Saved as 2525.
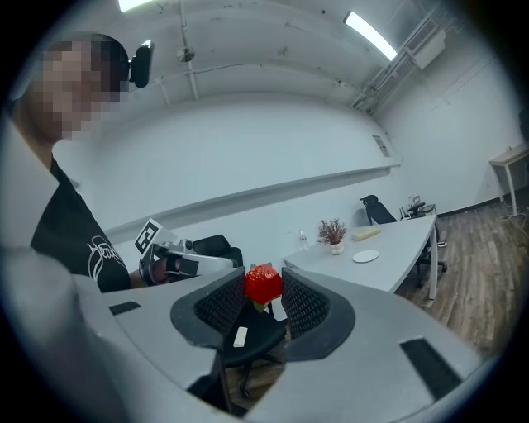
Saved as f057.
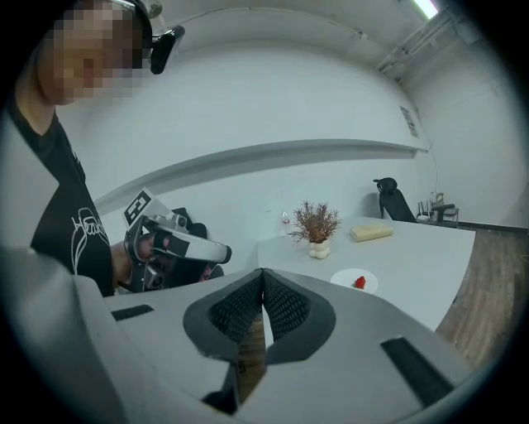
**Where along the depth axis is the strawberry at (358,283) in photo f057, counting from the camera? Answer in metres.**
~0.29 m

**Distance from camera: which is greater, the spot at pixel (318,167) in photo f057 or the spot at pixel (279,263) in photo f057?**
the spot at pixel (318,167) in photo f057

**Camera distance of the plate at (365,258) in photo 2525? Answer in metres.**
~0.56 m

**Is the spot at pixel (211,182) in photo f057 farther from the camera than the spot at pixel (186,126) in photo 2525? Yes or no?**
no

